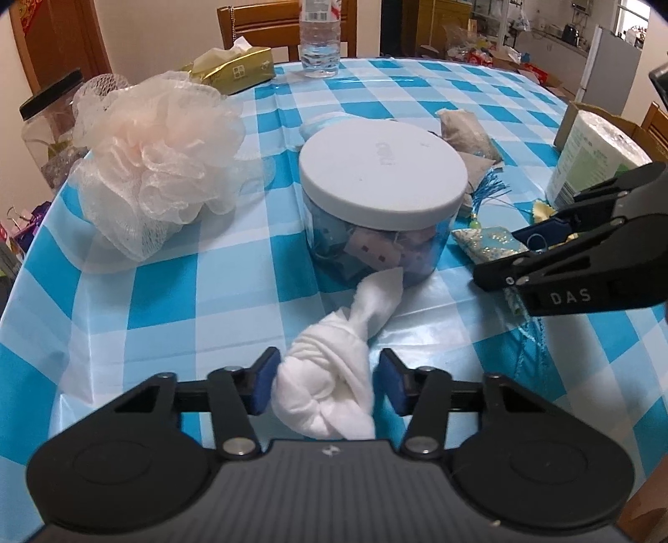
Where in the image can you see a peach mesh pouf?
(154, 158)

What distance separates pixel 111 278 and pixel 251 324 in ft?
0.43

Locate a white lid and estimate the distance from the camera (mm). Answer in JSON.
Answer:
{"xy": [382, 196], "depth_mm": 146}

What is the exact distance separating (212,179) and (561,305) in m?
0.22

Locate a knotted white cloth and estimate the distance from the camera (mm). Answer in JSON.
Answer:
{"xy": [329, 376], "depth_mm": 128}

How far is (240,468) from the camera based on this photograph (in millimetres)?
52

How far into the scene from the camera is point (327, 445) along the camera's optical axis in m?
0.06

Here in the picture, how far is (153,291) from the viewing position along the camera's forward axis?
198 mm

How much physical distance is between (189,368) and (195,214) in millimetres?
105

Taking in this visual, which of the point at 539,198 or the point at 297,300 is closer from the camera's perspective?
the point at 297,300

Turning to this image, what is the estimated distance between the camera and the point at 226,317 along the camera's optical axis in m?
0.19

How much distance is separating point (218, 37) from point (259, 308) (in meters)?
2.03

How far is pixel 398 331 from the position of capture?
0.18m

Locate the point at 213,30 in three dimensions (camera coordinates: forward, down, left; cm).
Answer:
(133.0, -152.0, 71.3)

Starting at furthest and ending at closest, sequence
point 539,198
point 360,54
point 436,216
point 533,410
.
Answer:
point 360,54 > point 539,198 > point 436,216 > point 533,410

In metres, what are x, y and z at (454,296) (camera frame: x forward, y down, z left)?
(0.194, 0.010, -0.081)

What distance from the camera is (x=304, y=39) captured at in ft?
1.24

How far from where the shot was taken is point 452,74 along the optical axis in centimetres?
47.6

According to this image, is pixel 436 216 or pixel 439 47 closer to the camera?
pixel 436 216

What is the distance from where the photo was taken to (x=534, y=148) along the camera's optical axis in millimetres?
317
